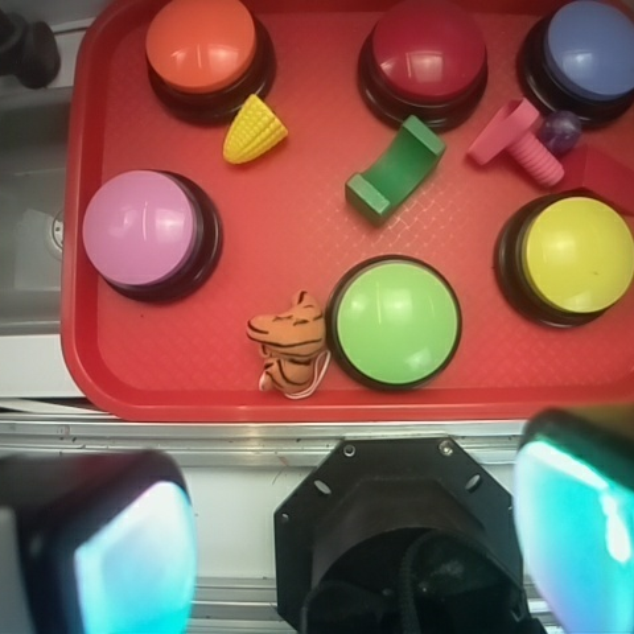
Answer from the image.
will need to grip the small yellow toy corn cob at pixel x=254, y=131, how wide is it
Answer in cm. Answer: ~2.7 cm.
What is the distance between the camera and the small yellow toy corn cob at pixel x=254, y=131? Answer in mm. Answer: ~263 mm.
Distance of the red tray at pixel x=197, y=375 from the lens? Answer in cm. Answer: ~27.8 cm.
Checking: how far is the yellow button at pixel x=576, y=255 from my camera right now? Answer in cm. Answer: ~25.6 cm.
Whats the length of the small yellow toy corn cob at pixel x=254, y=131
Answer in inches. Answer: ~1.7 in.
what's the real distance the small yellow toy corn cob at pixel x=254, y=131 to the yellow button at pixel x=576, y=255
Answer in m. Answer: ~0.209 m.
